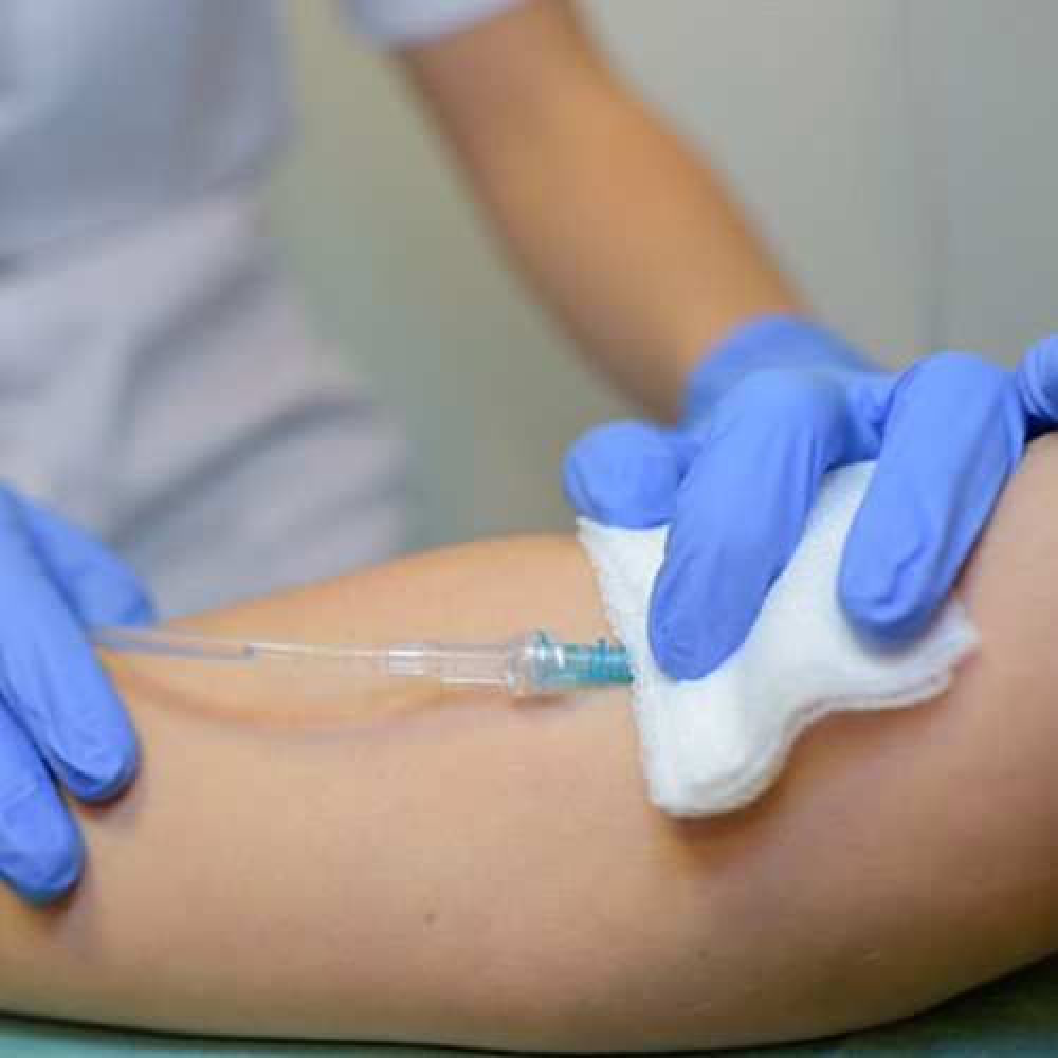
Operator: What's the range from the camera to the folded gauze at pixel <767, 667>?
Robot: 0.435 m
Operator: How wide is the folded gauze at pixel <767, 667> where the fingers would close on it?
Robot: 0.055 m
